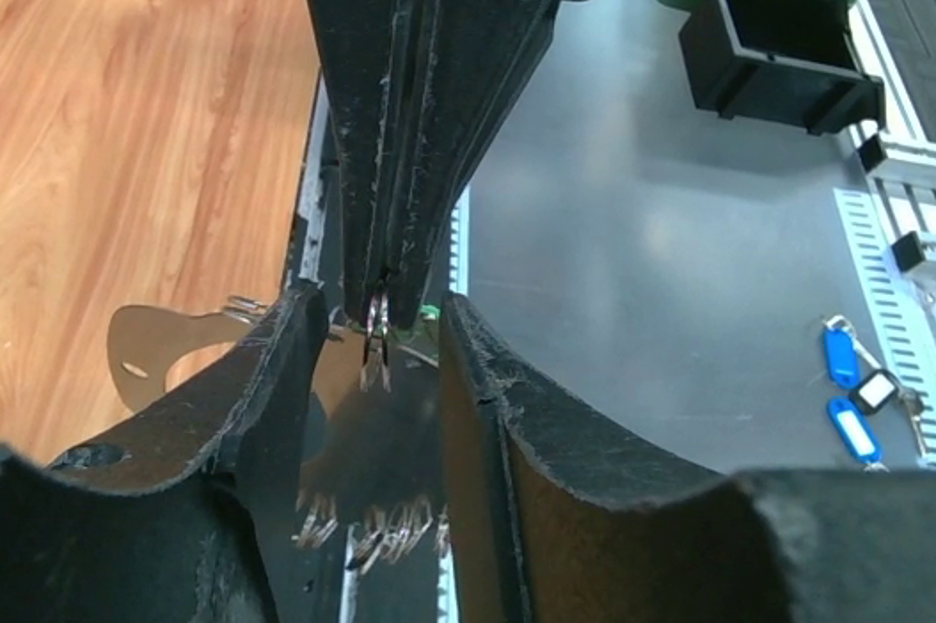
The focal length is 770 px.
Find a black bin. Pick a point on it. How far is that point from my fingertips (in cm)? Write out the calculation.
Where the fingertips would meet: pixel (372, 304), depth ≈ 14.9 cm
Black bin: pixel (739, 61), depth ≈ 64.7 cm
Ahead = object depth − fingertip depth = 64.7 − 14.9 = 49.8 cm
Right of the fingertips ≈ 30.6 cm
Down from the fingertips ≈ -14.7 cm
Distance = √(ahead² + right² + down²) = √(49.8² + 30.6² + (-14.7)²) = 60.3 cm
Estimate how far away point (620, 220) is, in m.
0.617
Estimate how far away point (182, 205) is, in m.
0.554
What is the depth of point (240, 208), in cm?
56.2
